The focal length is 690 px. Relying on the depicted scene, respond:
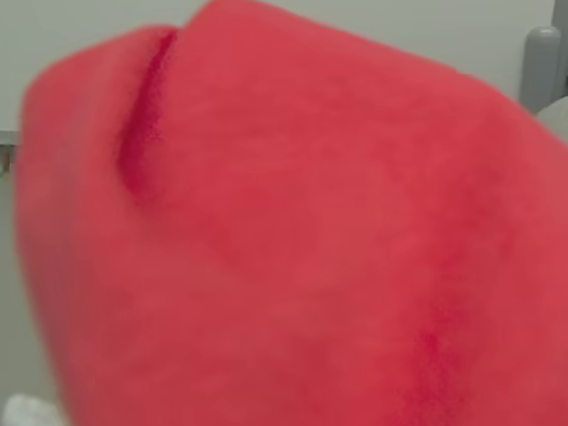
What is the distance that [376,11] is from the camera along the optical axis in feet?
2.343

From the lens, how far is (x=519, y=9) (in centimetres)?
68.4

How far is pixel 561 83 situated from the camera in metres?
0.737

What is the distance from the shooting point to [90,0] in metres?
0.758

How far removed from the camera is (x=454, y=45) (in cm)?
72.5

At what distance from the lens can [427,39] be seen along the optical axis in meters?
0.725
